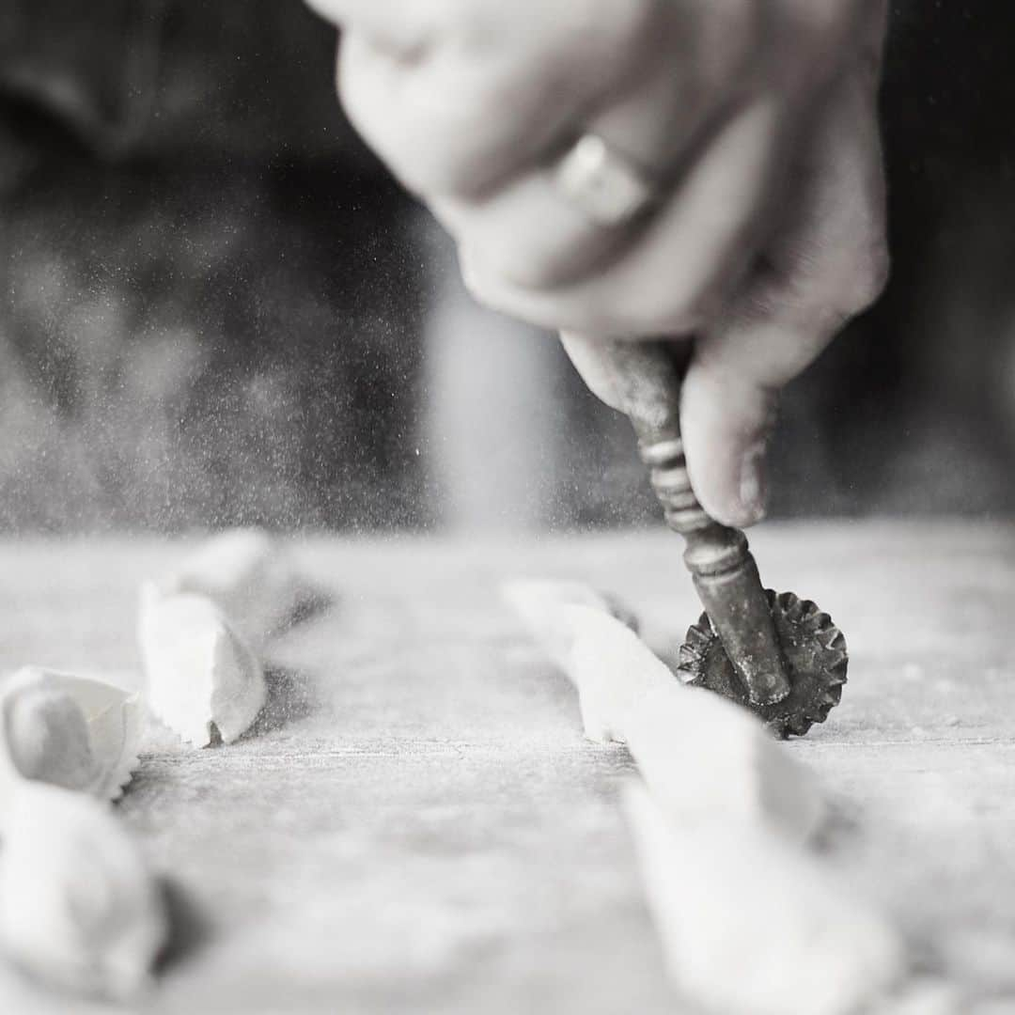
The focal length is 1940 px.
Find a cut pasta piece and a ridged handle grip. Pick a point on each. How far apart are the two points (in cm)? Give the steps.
Cut pasta piece: at (197, 669), depth ≈ 44.9 cm
Ridged handle grip: at (683, 514), depth ≈ 41.9 cm
Difference across the image ≈ 11.6 cm
Depth difference = 44.9 − 41.9 = 3.0 cm
Distance = √(difference across the image² + depth difference²) = √(11.6² + 3.0²) = 12.0 cm
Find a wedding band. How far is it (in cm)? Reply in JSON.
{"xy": [603, 181], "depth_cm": 34.2}
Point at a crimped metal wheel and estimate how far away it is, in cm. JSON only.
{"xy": [799, 656], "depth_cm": 44.0}
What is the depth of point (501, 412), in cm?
57.4
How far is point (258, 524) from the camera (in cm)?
55.4
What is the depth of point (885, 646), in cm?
52.1
